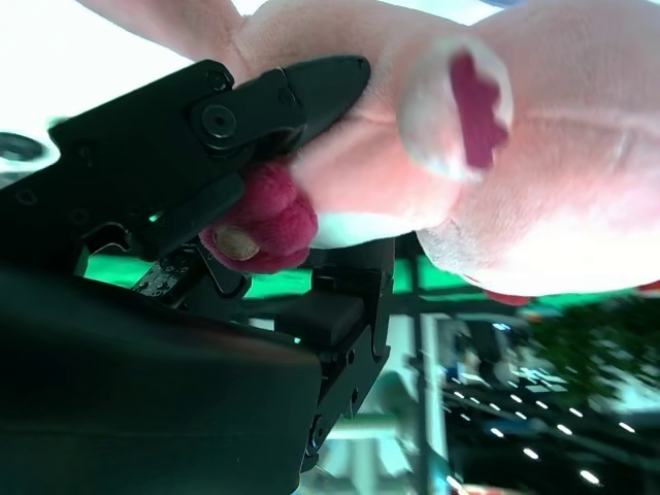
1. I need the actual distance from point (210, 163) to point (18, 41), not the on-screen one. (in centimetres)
32.3 centimetres
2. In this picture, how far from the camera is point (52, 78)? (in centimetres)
32.9 centimetres
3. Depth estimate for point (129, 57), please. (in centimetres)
31.1 centimetres
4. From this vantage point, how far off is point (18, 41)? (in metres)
0.289 metres
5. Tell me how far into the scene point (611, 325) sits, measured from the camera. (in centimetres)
261.6 centimetres
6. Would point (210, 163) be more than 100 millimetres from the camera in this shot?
no
